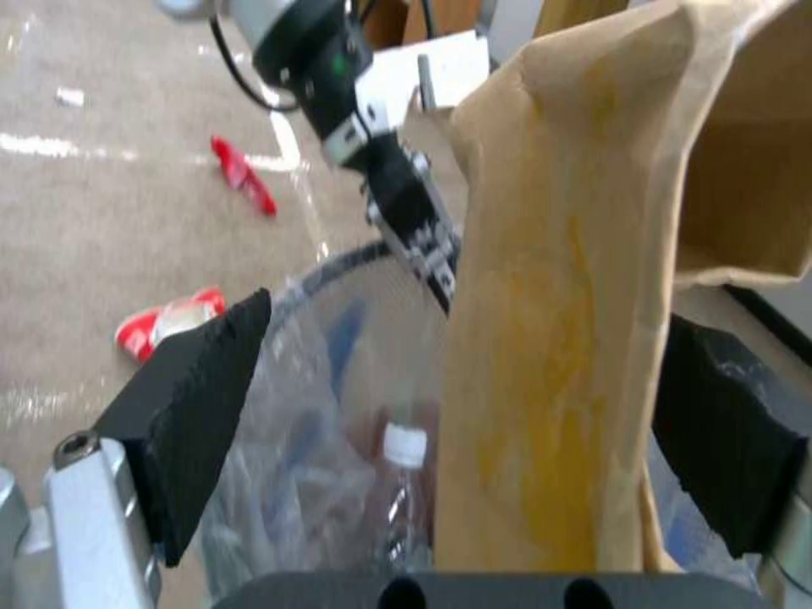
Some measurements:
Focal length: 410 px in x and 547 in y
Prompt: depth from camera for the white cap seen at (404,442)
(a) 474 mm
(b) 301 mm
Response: (b) 301 mm

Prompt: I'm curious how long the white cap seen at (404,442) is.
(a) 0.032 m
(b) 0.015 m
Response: (a) 0.032 m

